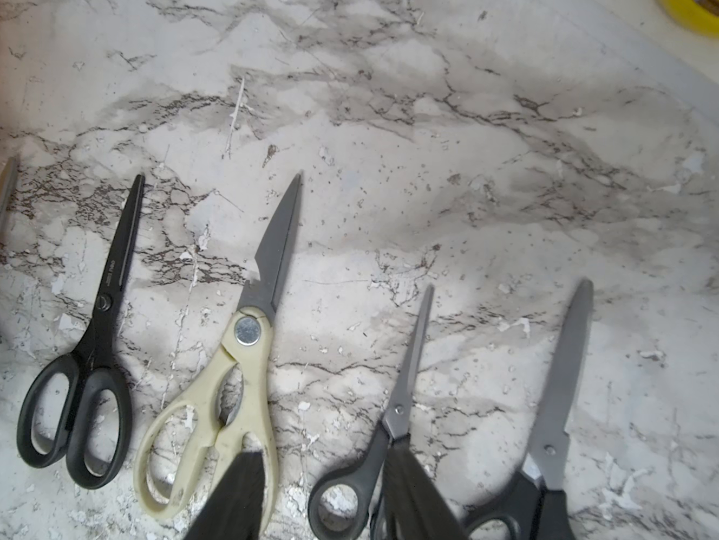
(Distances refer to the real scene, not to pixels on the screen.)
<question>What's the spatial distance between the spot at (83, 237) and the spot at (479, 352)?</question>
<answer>about 24.3 centimeters</answer>
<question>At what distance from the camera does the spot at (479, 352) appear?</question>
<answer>about 20.3 centimeters</answer>
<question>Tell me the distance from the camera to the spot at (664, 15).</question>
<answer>about 19.3 centimeters</answer>
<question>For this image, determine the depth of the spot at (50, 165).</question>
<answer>about 21.0 centimeters</answer>
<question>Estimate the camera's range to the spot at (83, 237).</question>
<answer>about 20.8 centimeters</answer>
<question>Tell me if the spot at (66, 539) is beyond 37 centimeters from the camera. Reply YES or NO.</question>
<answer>NO</answer>
